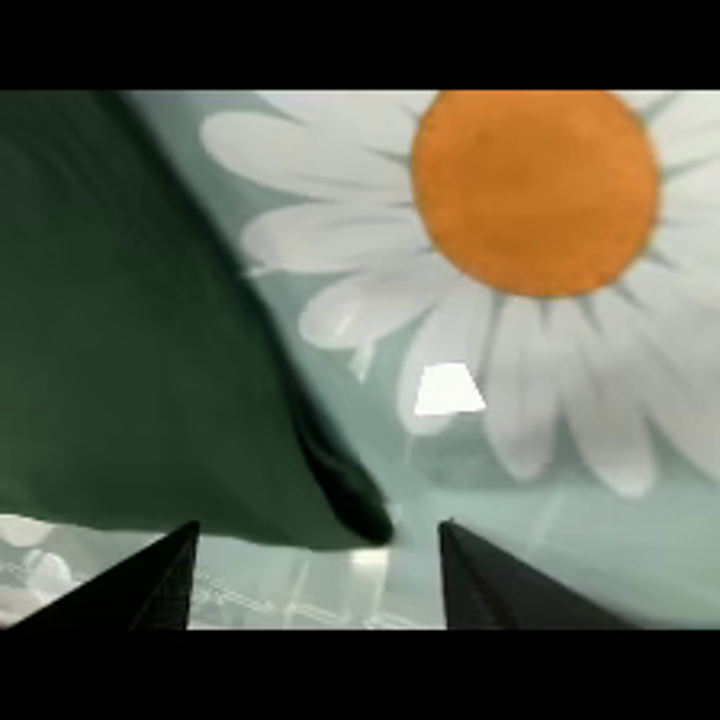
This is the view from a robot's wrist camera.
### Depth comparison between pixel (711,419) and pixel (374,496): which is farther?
Pixel (374,496).

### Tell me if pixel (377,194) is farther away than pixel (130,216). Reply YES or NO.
NO.

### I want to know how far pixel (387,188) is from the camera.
Approximately 0.141 m.

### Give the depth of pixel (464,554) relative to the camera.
Approximately 0.173 m.

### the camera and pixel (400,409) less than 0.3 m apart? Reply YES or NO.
YES.

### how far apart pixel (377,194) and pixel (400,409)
Approximately 0.058 m.

